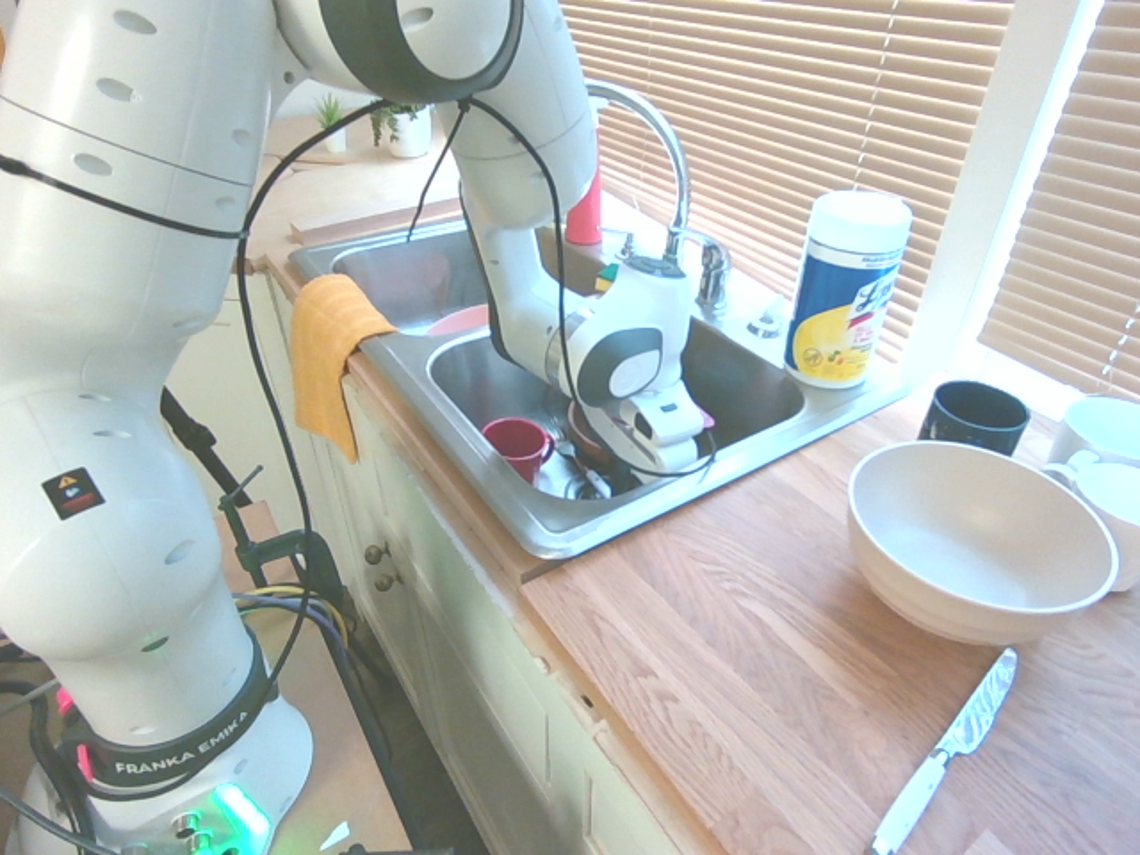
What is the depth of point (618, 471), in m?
0.89
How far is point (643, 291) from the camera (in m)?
0.69
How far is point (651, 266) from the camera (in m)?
0.70
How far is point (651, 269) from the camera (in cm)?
69.3
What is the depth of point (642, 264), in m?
0.70
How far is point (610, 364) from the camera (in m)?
0.66
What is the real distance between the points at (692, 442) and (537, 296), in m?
0.23
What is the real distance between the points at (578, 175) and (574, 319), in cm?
18.7
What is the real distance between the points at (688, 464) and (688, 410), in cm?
5.9
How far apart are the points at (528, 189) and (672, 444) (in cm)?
35.1
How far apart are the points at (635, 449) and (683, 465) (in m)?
0.07
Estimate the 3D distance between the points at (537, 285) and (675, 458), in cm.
23.6
